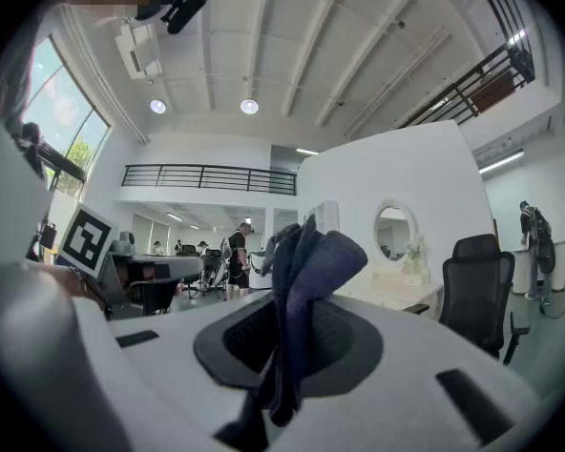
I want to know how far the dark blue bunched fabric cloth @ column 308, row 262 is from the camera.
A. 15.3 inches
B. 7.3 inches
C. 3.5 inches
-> C
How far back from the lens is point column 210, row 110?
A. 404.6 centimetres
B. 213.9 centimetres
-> A
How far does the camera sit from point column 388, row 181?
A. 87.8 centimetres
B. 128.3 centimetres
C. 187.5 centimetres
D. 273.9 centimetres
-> B
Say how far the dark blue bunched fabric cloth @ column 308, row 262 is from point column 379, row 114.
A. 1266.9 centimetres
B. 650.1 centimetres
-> B
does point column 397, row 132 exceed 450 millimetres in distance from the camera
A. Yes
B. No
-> A
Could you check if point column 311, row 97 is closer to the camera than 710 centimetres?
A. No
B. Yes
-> B
